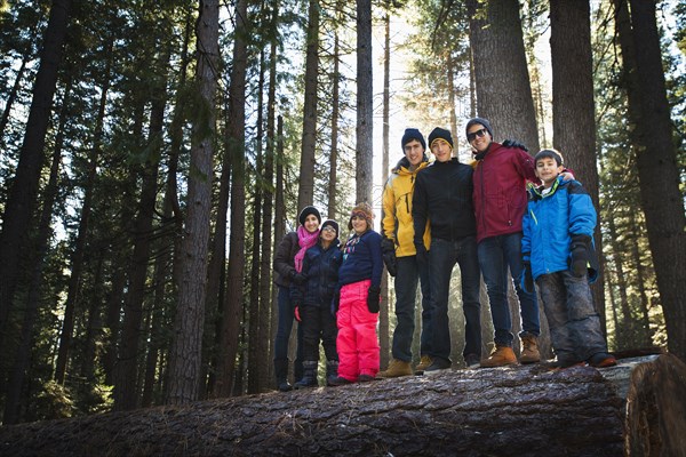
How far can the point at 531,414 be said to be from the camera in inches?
116

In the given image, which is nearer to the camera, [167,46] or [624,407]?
[624,407]

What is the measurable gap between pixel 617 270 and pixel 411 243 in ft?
81.5

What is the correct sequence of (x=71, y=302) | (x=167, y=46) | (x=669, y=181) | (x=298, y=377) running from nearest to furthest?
(x=298, y=377), (x=669, y=181), (x=167, y=46), (x=71, y=302)

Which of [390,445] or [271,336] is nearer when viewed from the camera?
[390,445]

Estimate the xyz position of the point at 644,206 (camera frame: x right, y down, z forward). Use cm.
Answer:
(552, -41, 920)

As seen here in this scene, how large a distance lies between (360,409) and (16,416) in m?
13.1

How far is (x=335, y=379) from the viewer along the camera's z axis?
5527 mm

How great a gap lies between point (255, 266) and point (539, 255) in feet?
46.5

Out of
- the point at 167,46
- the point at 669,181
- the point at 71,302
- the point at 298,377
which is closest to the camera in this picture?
the point at 298,377

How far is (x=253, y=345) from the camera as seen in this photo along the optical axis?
1672cm

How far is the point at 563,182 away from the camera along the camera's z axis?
4.23 m

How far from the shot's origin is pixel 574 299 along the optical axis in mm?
3863

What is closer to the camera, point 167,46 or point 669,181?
point 669,181

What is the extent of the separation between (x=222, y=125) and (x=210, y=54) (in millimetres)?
7878

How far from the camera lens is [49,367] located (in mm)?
17438

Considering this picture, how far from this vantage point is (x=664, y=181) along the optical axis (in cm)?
881

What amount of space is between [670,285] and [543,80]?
19740mm

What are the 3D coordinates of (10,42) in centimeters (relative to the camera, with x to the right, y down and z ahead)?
(-981, -549, 1482)

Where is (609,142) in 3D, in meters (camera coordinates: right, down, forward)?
(11.88, -3.84, 22.33)

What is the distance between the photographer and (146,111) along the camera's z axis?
46.0ft

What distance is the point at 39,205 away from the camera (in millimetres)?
16609

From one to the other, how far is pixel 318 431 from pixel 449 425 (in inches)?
38.0
